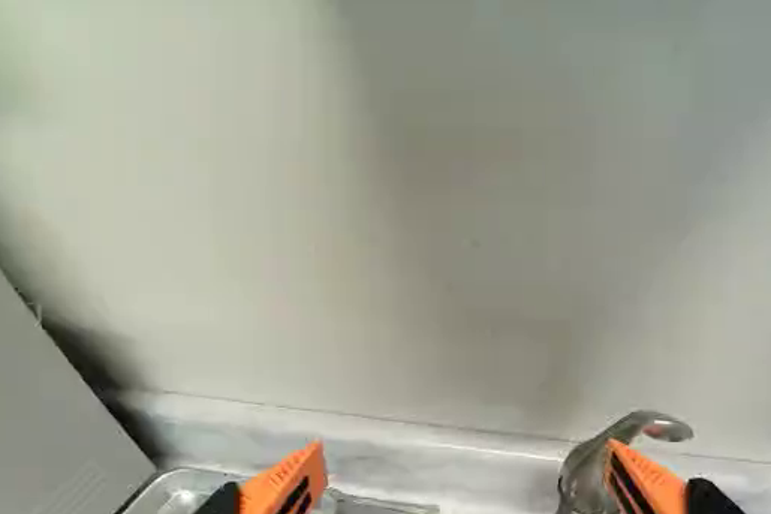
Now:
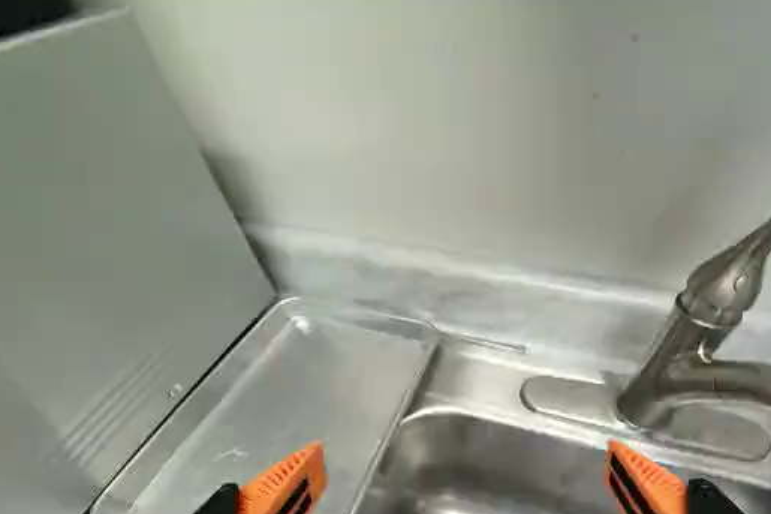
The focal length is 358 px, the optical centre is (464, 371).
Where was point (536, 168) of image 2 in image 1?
[413, 342]
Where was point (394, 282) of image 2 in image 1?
[288, 447]
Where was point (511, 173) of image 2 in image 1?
[389, 346]
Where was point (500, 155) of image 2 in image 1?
[376, 332]
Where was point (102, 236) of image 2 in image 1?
out of view
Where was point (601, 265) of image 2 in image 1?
[498, 422]
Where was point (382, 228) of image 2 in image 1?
[272, 394]
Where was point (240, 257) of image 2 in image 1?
[106, 439]
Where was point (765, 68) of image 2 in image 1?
[600, 260]
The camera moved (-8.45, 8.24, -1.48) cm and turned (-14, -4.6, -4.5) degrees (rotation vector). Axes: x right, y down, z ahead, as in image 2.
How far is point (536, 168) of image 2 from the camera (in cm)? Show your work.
Match in image 1: (413, 342)
Lens distortion: small
With the camera's turn undone = (413, 342) rotated by (14, 4.6, 4.5) degrees = (446, 248)
Shift in x = 446 - 536 = -90 px
Pixels from centre = 446 - 464 = -18 px
Depth = (focal length * move right - pixels from centre * move ahead) / shift = (358 * (-8.45) - (-18) * (-1.48)) / (-90) = (-3025.1 - 26.64) / (-90) = -3051.74 / (-90) = 33.9 cm
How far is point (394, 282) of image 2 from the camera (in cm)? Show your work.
Match in image 1: (288, 447)
Lens distortion: small
With the camera's turn undone = (288, 447) rotated by (14, 4.6, 4.5) degrees = (323, 345)
Shift in x = 323 - 394 = -71 px
Pixels from centre = 323 - 464 = -141 px
Depth = (focal length * move right - pixels from centre * move ahead) / shift = (358 * (-8.45) - (-141) * (-1.48)) / (-71) = (-3025.1 - 208.68) / (-71) = -3233.78 / (-71) = 45.5 cm
